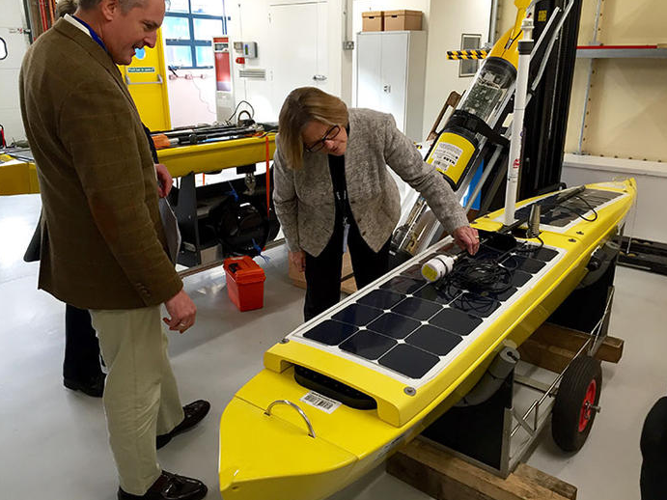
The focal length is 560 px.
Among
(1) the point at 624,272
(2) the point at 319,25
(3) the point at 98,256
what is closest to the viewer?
(3) the point at 98,256

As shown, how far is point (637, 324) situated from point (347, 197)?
2.07 meters

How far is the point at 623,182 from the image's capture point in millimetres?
3092

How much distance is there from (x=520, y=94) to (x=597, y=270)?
79cm

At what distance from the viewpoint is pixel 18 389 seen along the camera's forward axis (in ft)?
8.49

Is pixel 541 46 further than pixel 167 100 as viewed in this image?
No

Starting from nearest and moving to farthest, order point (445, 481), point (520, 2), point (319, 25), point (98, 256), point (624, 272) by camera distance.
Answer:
point (98, 256) → point (445, 481) → point (520, 2) → point (624, 272) → point (319, 25)

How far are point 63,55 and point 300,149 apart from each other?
2.53ft

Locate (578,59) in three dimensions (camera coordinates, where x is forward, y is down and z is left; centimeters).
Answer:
(435, -148, -190)

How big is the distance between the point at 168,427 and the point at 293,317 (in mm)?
1244

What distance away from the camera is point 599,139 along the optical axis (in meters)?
4.41

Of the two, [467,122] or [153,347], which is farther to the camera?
[467,122]

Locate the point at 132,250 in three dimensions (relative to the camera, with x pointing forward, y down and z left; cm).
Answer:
(142, 0, 51)

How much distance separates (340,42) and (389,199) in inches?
206

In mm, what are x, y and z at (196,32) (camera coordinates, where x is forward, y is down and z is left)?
(9971, -3853, 2426)

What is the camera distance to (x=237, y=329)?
313 centimetres

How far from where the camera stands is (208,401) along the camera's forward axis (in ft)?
8.15

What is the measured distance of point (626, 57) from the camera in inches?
159

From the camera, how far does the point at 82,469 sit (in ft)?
6.86

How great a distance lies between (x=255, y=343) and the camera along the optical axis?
298cm

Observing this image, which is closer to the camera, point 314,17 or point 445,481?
point 445,481

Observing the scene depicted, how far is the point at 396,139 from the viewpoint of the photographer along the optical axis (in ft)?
6.67

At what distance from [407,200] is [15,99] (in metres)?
5.56
